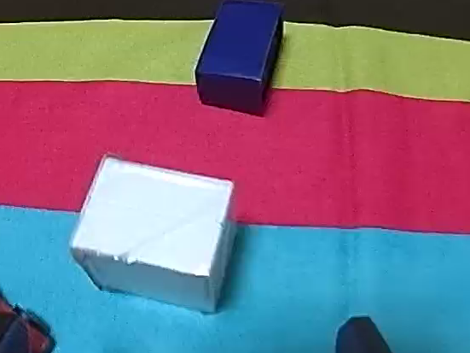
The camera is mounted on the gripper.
The dark blue box at <239, 56> sits, compared with the striped cloth at <433, 179>, to the left in the photo.
The answer for where the striped cloth at <433, 179> is vertically in the image relative to the dark blue box at <239, 56> is down.
